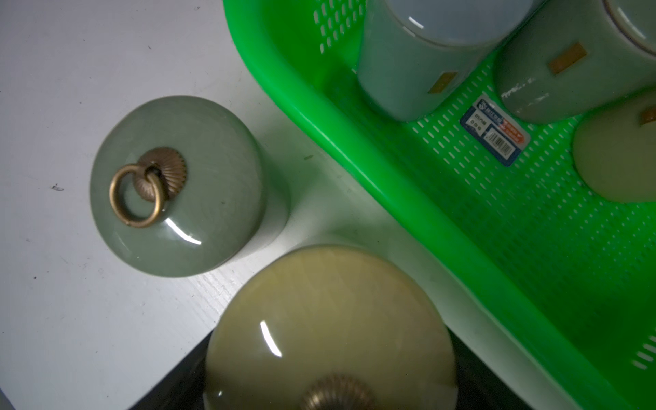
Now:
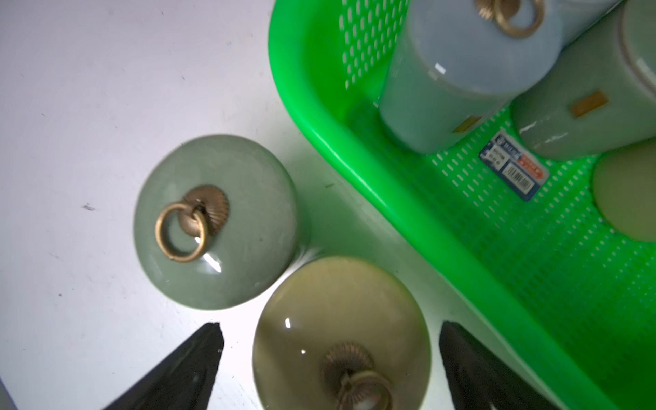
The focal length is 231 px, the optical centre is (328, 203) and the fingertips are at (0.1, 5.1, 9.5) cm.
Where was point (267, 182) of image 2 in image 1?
[228, 144]
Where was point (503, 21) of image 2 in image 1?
out of view
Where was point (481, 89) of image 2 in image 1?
[455, 40]
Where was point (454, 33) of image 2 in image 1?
out of view
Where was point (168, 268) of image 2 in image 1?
[127, 235]
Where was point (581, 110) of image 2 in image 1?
[560, 66]
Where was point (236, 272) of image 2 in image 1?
[199, 237]
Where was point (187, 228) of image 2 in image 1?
[143, 192]
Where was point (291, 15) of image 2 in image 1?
out of view
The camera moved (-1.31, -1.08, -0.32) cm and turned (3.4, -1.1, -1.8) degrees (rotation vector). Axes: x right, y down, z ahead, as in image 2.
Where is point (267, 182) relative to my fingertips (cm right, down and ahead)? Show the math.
Match in image 1: (228, 144)
Lens distortion: small
Corrected for the turn = (228, 144) rotated by (-3.4, 1.1, 1.8) degrees = (236, 156)
Parallax in x = 236 − 267 = -31 px
Pixels from centre = 236 − 328 = -92 px
Depth = (focal length × move right − pixels from centre × move ahead) / parallax = (231 × (-1.31) − (-92) × (-0.32)) / (-31) = (-302.61 − 29.44) / (-31) = -332.05 / (-31) = 10.7 cm
Right of the camera = (x − centre x) × depth / focal length = (267 − 328) × 10.7 / 231 = -2.8 cm
Down from the camera = (y − centre y) × depth / focal length = (182 − 203) × 10.7 / 231 = -1.0 cm
From the fingertips = (right, down, depth) − fingertips = (-2.8, -1.0, 10.7) − (0.1, 5.1, 9.5) = (-2.9, -6.1, 1.2) cm
Is that point where the fingertips would close? no
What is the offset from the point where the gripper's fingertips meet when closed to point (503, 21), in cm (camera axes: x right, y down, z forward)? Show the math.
Match in image 1: out of view, so can't triangulate
Estimated depth ≈ 10.4 cm
Right of the camera ≈ 8.0 cm
Down from the camera ≈ -7.7 cm
From the fingertips = (right, down, depth) − fingertips = (8.0, -7.7, 10.4) − (0.1, 5.1, 9.5) = (7.9, -12.8, 0.9) cm
Is that point where the fingertips would close? no
